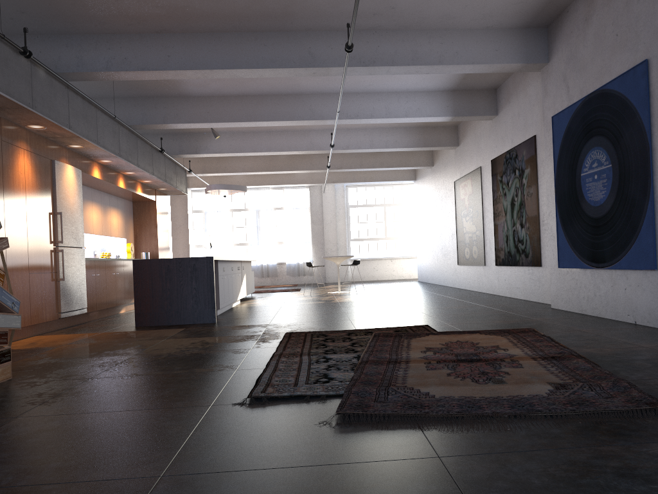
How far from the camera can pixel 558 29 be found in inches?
302

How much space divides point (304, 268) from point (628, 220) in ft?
54.2

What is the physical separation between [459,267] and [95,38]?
9581 mm

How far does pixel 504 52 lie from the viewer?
7971 mm

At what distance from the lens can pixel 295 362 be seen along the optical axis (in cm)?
452

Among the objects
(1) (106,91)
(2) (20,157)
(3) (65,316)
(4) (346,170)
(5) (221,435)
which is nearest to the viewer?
(5) (221,435)

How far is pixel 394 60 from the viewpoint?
25.8ft

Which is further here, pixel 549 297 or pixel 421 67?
pixel 549 297

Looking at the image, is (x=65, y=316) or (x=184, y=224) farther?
(x=184, y=224)

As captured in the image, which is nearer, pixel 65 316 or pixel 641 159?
pixel 641 159

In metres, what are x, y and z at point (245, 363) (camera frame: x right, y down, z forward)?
(-0.90, 0.86, 4.72)

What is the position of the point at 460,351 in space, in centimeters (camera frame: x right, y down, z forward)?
(88, 75, 465)

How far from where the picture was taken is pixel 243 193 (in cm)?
2197

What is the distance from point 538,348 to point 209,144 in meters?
10.6

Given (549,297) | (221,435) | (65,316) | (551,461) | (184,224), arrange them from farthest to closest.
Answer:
1. (184,224)
2. (549,297)
3. (65,316)
4. (221,435)
5. (551,461)

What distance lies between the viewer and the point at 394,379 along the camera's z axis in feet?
12.2

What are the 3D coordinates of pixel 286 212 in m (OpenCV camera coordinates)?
(-2.56, -1.80, 21.93)

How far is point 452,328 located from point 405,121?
5778 mm

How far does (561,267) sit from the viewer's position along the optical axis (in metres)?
7.87

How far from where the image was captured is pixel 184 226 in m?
18.9

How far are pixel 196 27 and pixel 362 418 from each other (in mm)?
6383

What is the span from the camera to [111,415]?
3.19 meters

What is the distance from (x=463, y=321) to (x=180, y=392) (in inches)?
161
